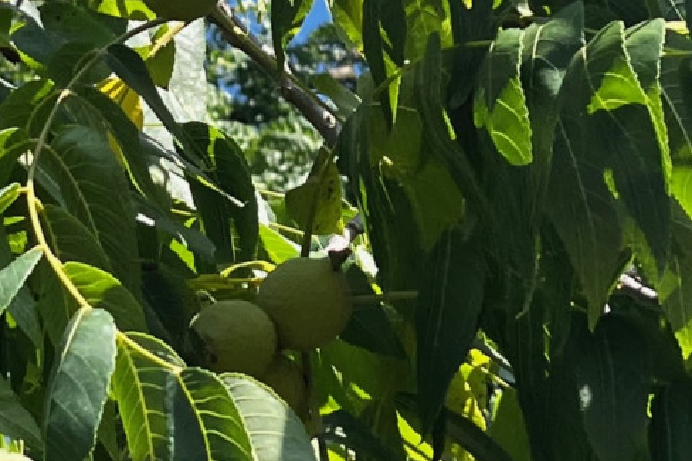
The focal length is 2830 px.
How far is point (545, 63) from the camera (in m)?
1.326
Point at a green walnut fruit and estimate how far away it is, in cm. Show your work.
Pixel: (307, 302)
Endpoints: (292, 258), (321, 346)
Apparent size = √((321 - 292)² + (346 - 258)²) = 93 px
True size ≈ 4.9 cm
Depth = focal length · true size / apparent size = 2830 · 4.9 / 93 = 149.1 cm
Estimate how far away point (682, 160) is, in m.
1.309
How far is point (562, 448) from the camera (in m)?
1.437
